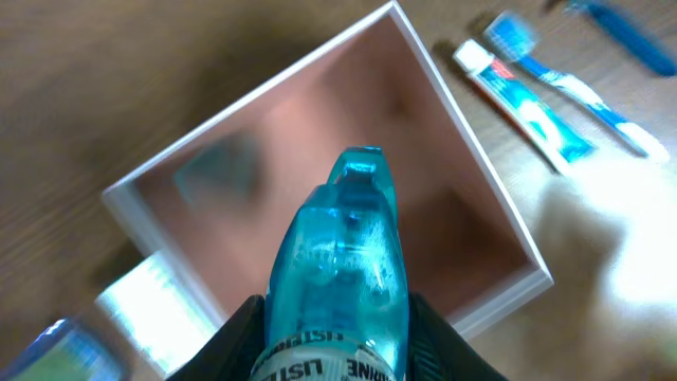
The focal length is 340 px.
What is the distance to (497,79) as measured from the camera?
0.27 meters

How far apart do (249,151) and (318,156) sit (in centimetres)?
5.9

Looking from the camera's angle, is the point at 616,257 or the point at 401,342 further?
the point at 616,257

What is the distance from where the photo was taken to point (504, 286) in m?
0.23

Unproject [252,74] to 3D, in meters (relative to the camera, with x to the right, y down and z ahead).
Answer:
(-0.072, -0.096, 0.281)

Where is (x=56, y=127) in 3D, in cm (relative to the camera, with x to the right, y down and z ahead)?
(-23.2, -5.3, 27.9)

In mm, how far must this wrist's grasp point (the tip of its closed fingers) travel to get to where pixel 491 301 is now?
162

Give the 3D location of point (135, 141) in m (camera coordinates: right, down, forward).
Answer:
(-0.169, -0.042, 0.283)

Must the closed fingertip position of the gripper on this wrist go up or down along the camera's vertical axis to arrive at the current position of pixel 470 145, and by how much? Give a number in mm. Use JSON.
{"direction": "up", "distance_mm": 62}

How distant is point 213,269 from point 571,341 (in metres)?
0.34

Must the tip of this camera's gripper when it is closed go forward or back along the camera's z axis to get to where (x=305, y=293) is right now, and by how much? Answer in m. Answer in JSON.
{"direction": "back", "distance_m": 0.017}

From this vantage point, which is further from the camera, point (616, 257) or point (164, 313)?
point (616, 257)

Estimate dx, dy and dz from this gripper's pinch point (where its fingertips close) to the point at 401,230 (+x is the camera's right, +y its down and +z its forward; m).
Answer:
(0.055, 0.000, 0.206)

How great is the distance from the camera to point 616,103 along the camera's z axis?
29.9 centimetres

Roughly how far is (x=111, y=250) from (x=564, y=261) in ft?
1.34

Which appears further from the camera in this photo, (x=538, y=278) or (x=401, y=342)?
(x=538, y=278)

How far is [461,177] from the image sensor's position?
0.883 ft

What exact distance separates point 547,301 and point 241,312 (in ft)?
1.10

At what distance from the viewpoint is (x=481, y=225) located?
291mm

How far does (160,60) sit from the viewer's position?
0.28m

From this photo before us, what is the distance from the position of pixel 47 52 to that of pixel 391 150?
0.29m

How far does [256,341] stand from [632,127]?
0.36m

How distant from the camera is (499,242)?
0.883ft

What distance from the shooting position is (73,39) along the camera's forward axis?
27.0 centimetres

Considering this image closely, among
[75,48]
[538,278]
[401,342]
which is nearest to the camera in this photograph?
[401,342]

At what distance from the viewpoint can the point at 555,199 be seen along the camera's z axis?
1.012 ft

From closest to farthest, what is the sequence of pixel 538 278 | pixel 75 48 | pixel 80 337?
pixel 538 278 → pixel 75 48 → pixel 80 337
